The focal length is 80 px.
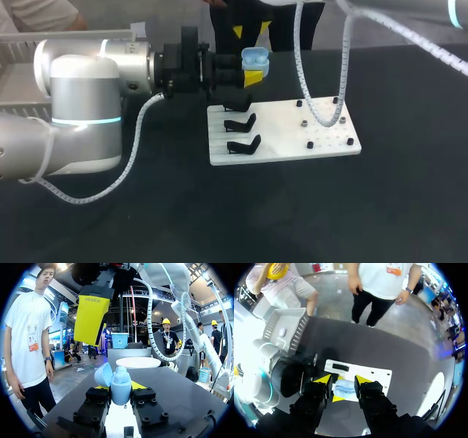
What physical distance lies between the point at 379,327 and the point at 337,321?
0.987 metres

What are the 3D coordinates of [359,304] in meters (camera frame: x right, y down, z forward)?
(0.130, -0.438, 0.694)

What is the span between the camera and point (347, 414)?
259 mm

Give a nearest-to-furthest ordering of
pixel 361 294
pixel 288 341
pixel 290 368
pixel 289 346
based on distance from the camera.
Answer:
pixel 290 368 → pixel 289 346 → pixel 288 341 → pixel 361 294

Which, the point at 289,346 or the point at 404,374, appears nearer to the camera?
the point at 289,346

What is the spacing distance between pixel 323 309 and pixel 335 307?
0.727 feet

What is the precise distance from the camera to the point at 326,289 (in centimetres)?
140.1

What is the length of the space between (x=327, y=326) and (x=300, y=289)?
0.629 m

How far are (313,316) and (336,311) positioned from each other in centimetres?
99.0

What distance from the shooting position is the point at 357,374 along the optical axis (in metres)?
0.298

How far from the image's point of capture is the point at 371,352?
12.69 inches

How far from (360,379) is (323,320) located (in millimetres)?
349

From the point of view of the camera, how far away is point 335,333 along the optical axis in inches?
13.57

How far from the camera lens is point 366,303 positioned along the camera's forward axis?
62.5 centimetres

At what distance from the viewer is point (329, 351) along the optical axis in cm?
32.6

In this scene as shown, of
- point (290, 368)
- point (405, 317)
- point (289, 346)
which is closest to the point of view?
point (290, 368)

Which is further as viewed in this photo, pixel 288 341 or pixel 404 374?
pixel 288 341

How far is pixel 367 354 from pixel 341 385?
217mm

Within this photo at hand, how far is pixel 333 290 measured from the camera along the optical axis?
1380mm

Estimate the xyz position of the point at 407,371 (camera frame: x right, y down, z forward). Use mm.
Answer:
(315, 121, 291)

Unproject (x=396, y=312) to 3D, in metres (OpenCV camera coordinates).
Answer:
(1.000, -0.708, 1.193)

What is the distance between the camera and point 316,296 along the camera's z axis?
0.721m

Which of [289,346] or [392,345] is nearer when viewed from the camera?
[289,346]
